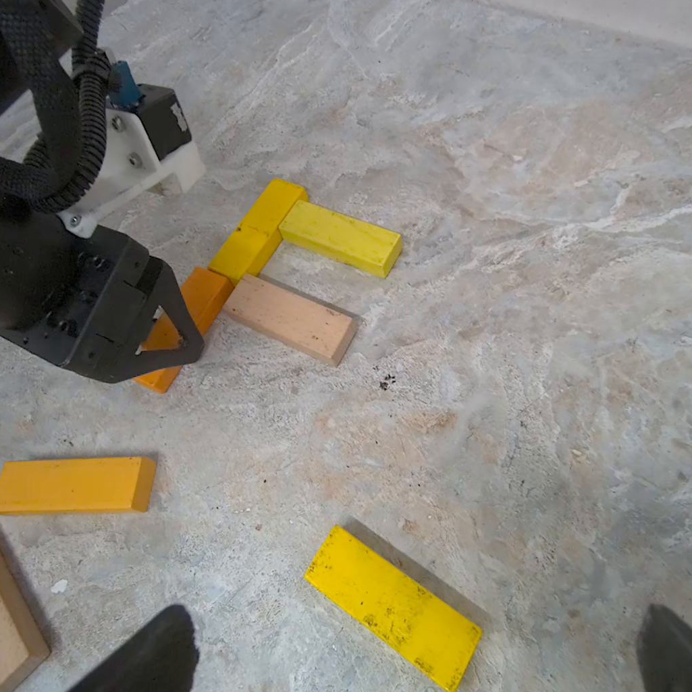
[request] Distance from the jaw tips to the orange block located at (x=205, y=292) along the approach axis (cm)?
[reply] 25.1 centimeters
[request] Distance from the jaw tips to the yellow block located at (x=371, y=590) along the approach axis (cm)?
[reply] 9.9 centimeters
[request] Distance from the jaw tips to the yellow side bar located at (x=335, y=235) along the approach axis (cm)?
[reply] 27.8 centimeters
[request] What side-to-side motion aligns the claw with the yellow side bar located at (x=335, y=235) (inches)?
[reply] Left: 2.2 inches
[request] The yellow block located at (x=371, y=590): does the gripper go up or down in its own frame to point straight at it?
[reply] Down
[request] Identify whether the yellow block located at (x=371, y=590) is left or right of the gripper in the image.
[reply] Left
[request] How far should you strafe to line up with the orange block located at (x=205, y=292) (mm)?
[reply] Left: 148 millimeters
